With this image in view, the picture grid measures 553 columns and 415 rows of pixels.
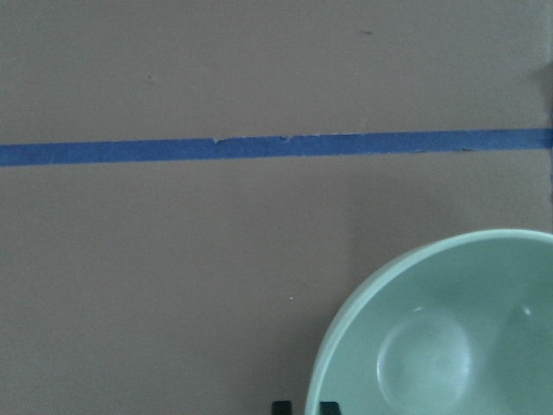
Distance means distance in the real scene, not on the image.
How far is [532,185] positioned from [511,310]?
0.061m

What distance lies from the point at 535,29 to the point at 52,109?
23.1 centimetres

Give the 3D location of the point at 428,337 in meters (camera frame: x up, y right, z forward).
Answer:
(-0.058, 0.069, 0.184)

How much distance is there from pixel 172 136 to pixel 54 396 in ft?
0.436

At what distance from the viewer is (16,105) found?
18.3 cm

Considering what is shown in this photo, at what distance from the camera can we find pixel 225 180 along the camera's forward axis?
187 millimetres

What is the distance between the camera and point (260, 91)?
0.187m

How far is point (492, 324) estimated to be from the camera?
0.184m

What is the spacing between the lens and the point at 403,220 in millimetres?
191

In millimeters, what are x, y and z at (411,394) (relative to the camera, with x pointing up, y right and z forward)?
(-85, 62, 185)

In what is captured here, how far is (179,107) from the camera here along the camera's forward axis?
0.610 ft

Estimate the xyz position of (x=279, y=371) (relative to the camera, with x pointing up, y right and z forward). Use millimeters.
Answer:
(-76, 1, 190)

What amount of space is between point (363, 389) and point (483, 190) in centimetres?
10.9

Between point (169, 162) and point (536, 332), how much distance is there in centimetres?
18.3

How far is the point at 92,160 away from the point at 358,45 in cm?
13.5

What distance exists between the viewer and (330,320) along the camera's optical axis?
19.1 cm

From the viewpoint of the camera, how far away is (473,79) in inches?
7.53

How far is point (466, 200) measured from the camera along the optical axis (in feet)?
0.630
